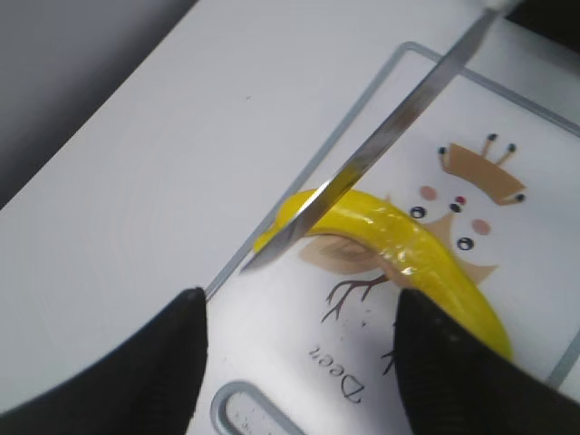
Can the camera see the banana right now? Yes.
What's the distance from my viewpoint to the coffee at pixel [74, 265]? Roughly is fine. Not in the image.
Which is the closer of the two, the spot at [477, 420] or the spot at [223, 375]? The spot at [477, 420].
